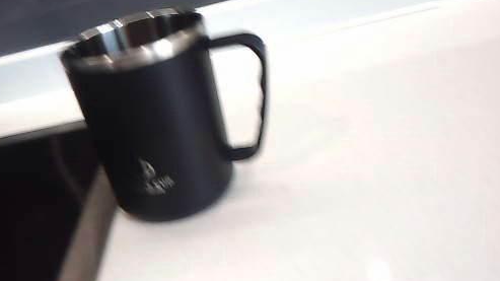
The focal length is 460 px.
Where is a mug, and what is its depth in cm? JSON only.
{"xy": [152, 117], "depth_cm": 24.7}
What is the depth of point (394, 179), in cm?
27.5
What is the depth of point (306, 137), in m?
0.341
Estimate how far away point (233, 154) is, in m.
0.289
